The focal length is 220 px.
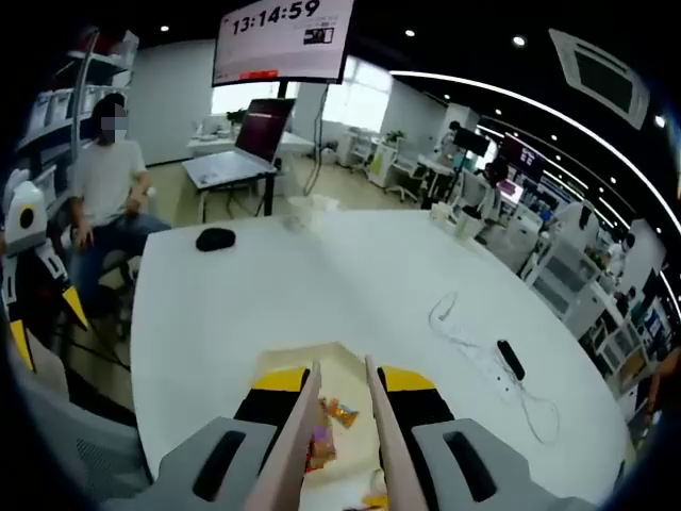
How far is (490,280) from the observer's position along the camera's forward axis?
653 mm

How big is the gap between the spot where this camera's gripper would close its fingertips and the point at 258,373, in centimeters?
20.2

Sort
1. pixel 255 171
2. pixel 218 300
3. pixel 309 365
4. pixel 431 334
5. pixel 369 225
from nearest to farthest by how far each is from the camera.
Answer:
pixel 309 365, pixel 218 300, pixel 431 334, pixel 255 171, pixel 369 225

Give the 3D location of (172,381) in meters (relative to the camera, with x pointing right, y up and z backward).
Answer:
(-0.244, -0.168, -0.219)

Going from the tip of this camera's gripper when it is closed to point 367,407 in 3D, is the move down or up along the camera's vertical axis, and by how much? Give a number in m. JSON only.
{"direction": "down", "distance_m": 0.146}

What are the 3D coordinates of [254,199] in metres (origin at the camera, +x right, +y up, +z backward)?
(-1.039, 0.753, -2.415)

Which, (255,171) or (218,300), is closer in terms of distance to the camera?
(218,300)

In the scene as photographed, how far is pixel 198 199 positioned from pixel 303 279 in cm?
260.1

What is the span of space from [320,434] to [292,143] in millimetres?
2132

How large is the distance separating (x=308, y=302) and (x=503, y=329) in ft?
1.661

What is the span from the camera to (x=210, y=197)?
228.6 cm

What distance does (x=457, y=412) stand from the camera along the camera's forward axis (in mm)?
283

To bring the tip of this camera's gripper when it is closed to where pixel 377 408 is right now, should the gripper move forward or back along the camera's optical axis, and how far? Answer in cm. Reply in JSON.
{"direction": "back", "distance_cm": 5.5}

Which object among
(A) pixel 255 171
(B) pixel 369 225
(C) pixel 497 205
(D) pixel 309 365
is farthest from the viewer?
(C) pixel 497 205

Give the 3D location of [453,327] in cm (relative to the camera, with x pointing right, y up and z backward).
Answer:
(24.3, -14.0, -44.4)

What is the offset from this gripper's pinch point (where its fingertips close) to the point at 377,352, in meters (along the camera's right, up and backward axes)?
(0.045, -0.095, -0.231)

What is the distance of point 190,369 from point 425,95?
657.1 cm

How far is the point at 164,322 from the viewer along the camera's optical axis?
0.285 m

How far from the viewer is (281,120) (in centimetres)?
58.3

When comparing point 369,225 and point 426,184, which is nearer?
point 369,225

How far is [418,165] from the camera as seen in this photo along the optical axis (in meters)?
3.201

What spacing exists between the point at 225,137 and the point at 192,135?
95.85 inches

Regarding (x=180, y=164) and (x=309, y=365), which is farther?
(x=180, y=164)

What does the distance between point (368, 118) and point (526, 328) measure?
5266 mm

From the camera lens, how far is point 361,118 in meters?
4.332

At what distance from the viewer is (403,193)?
11.975 ft

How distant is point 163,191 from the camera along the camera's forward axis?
2284mm
